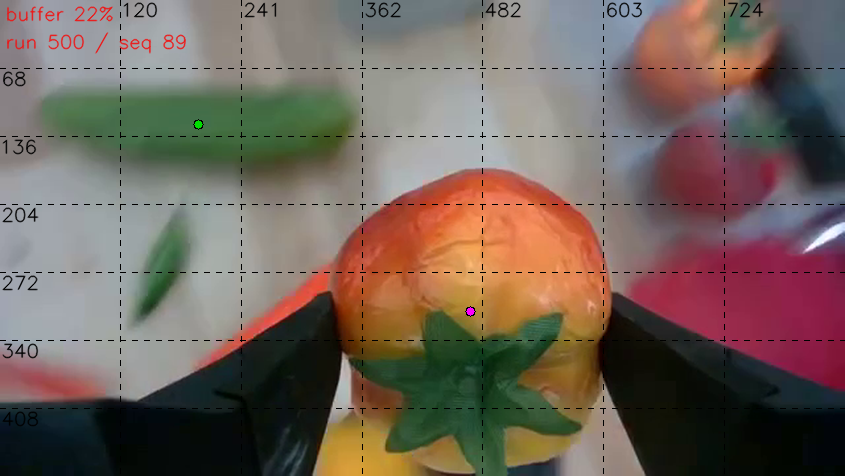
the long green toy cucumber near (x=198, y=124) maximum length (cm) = 15.8
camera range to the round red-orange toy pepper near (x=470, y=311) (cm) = 8.6
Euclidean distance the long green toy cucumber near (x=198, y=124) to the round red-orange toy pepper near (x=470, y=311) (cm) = 20.8
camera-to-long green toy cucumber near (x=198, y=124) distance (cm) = 23.0
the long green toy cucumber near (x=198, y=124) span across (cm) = 4.3
